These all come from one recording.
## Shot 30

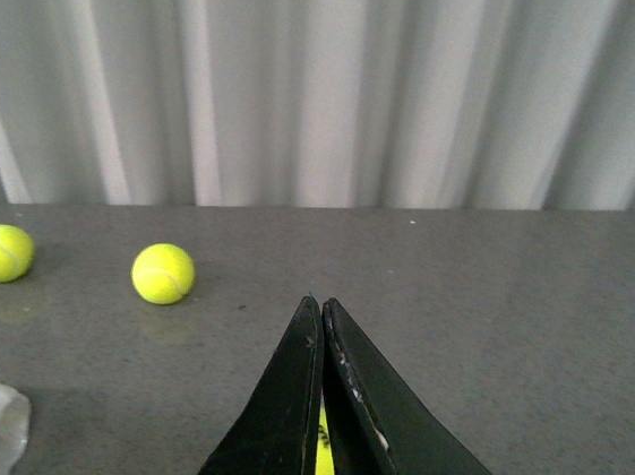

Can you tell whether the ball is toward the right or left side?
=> left
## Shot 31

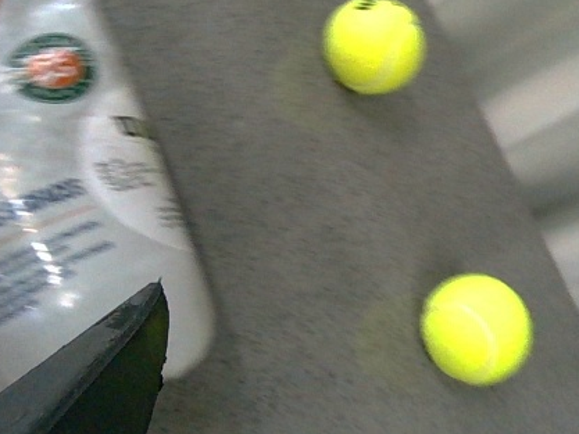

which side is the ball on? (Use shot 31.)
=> right
